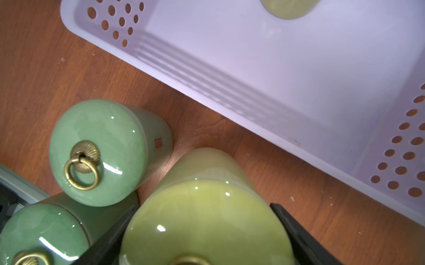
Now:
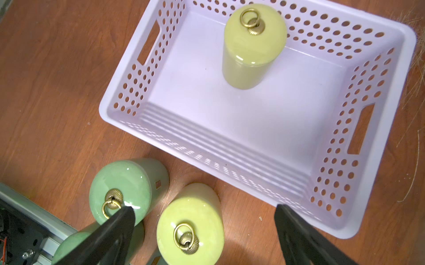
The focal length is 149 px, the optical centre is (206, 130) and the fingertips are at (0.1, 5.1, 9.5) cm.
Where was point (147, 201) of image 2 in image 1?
[141, 165]
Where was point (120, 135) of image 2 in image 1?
[107, 79]
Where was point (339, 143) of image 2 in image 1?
out of view
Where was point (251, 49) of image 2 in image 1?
out of view
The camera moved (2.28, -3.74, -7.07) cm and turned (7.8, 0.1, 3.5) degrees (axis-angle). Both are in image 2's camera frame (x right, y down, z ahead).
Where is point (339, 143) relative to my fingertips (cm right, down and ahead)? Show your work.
In image 1: out of view, so can't triangulate
Depth ~ 21.2 cm
Right of the camera ~ 19.1 cm
Down from the camera ~ 1.7 cm
From the fingertips = (right, down, depth) - fingertips = (19.1, 1.7, 21.2) - (0.1, 5.1, 9.5) = (19.0, -3.4, 11.7) cm
Between the fingers? no
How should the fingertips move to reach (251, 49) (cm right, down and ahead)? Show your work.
In image 1: out of view, so can't triangulate
Depth ~ 18.6 cm
Right of the camera ~ 5.6 cm
Down from the camera ~ -9.4 cm
From the fingertips = (right, down, depth) - fingertips = (5.6, -9.4, 18.6) - (0.1, 5.1, 9.5) = (5.5, -14.5, 9.1) cm
Between the fingers? no
